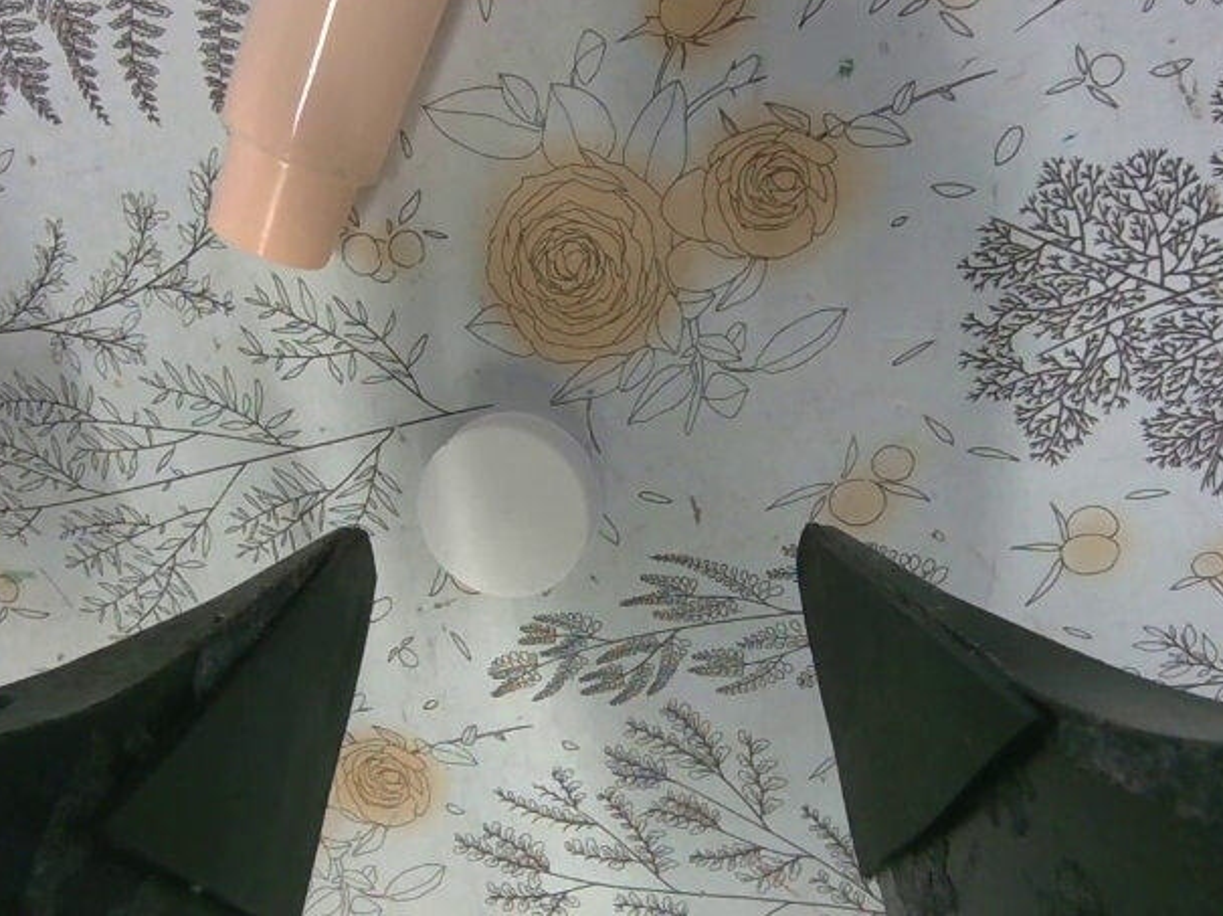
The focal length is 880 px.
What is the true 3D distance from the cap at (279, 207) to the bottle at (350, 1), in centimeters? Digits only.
4
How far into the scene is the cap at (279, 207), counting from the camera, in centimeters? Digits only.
16
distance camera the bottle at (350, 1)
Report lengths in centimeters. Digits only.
15
